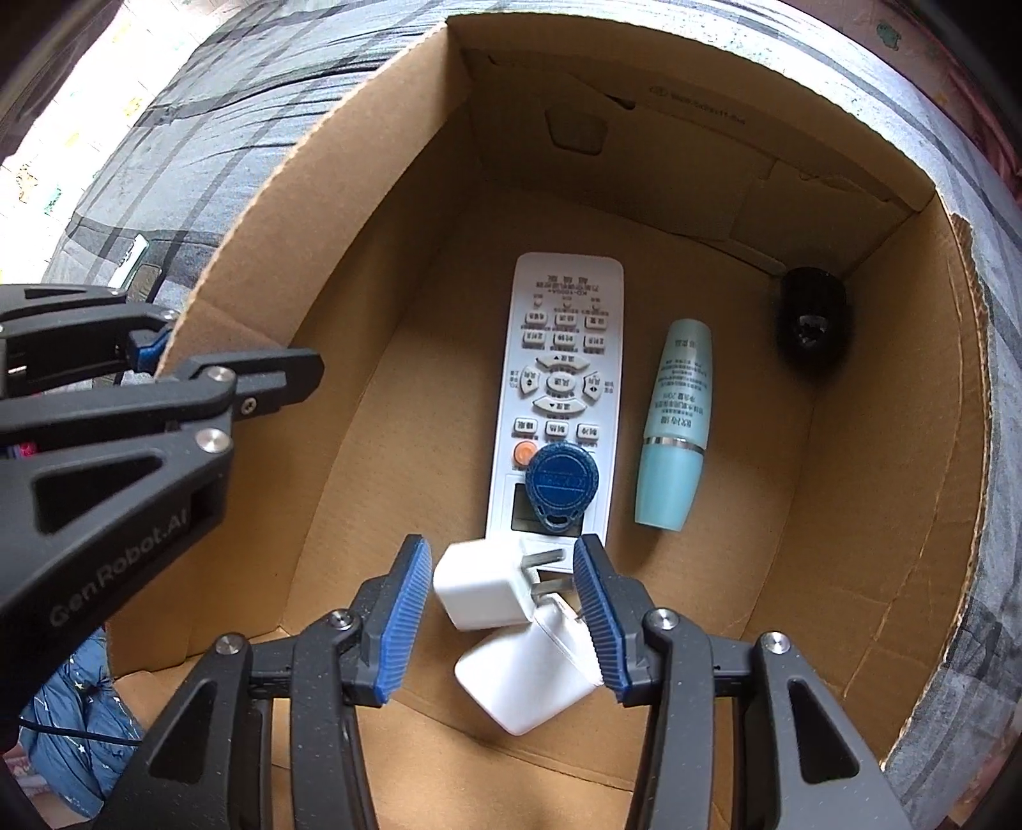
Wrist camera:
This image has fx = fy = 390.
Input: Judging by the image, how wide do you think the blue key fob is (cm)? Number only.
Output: 2.6
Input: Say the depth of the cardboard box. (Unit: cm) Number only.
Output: 15.6
